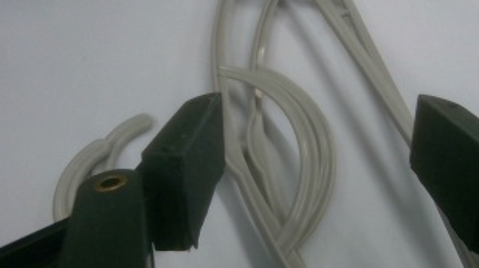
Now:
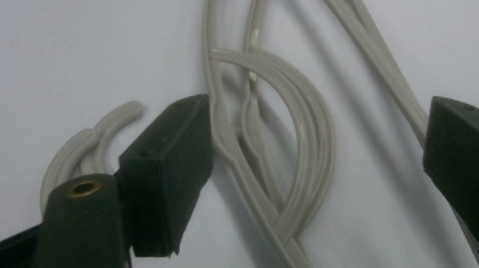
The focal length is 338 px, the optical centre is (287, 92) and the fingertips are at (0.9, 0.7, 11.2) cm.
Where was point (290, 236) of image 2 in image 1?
[292, 248]
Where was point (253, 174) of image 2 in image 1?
[257, 188]
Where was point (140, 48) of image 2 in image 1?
[151, 63]
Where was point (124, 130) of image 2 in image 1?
[134, 142]
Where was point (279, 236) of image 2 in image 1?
[281, 248]
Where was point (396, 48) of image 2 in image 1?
[395, 70]
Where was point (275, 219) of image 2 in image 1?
[277, 232]
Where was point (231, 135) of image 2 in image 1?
[237, 149]
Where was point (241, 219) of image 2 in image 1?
[244, 233]
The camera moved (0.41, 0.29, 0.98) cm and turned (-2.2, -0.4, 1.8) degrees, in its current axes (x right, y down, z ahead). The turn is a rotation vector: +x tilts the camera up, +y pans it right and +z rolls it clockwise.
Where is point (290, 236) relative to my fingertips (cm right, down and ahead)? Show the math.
In image 1: (292, 248)
Lens distortion: small
Corrected for the turn = (292, 248) rotated by (2.2, 0.4, -1.8) degrees = (299, 232)
Parallax in x = 299 − 290 = 9 px, too small to triangulate
Depth ≈ 16.2 cm
Right of the camera = (x − centre x) × depth / focal length = (290 − 287) × 16.2 / 338 = 0.1 cm
Down from the camera = (y − centre y) × depth / focal length = (236 − 92) × 16.2 / 338 = 6.9 cm
Offset = (right, down, depth) − fingertips = (0.1, 6.9, 16.2) − (0.9, 0.7, 11.2) = (-0.8, 6.2, 5.0) cm
Between the fingers? no
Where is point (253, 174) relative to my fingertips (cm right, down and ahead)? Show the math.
In image 1: (257, 188)
Lens distortion: small
Corrected for the turn = (257, 188) rotated by (2.2, 0.4, -1.8) degrees = (262, 175)
Parallax in x = 262 − 253 = 9 px, too small to triangulate
Depth ≈ 17.5 cm
Right of the camera = (x − centre x) × depth / focal length = (253 − 287) × 17.5 / 338 = -1.8 cm
Down from the camera = (y − centre y) × depth / focal length = (174 − 92) × 17.5 / 338 = 4.2 cm
Offset = (right, down, depth) − fingertips = (-1.8, 4.2, 17.5) − (0.9, 0.7, 11.2) = (-2.7, 3.5, 6.3) cm
Between the fingers? no
